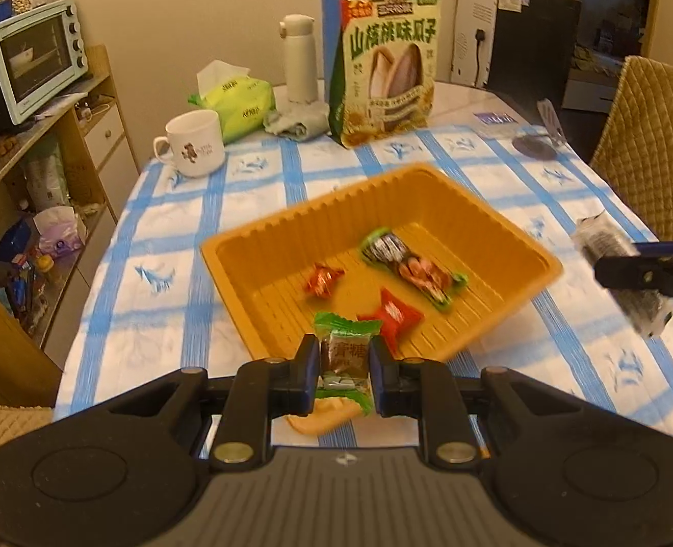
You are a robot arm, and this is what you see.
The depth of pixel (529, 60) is 34.1 inches.
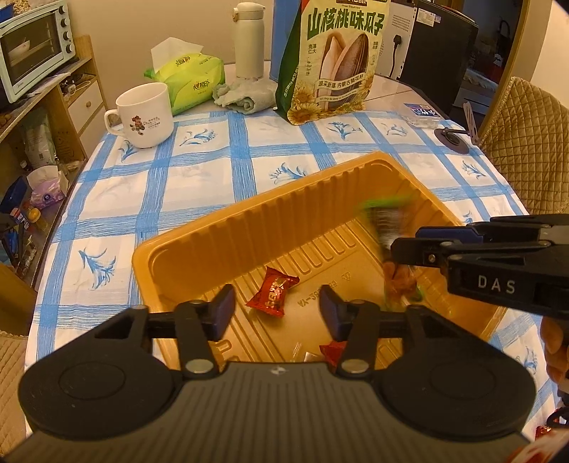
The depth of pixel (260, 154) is 14.3 inches.
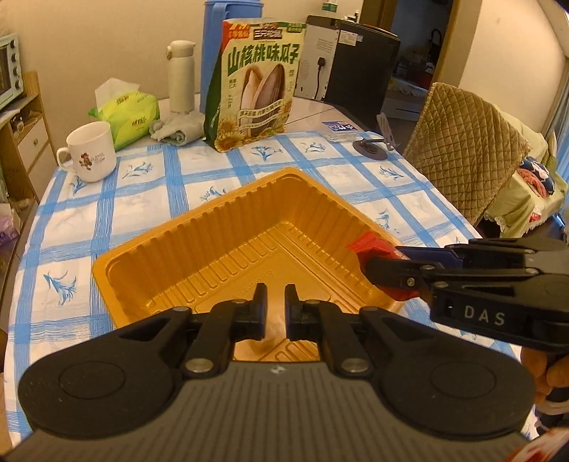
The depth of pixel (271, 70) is 16.8 inches.
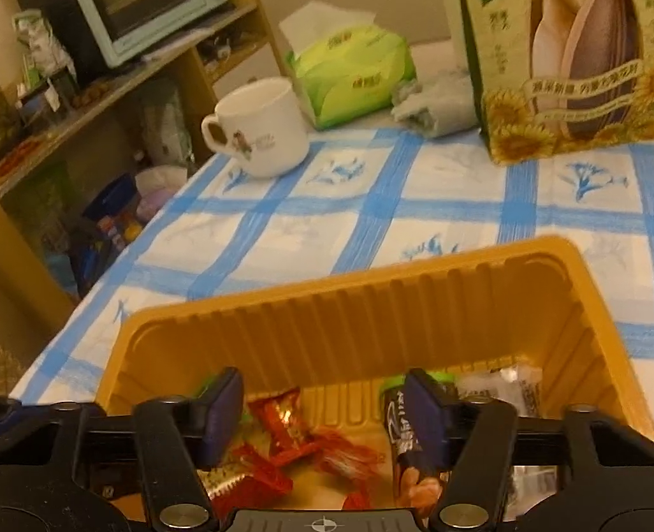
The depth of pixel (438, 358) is 10.6 inches.
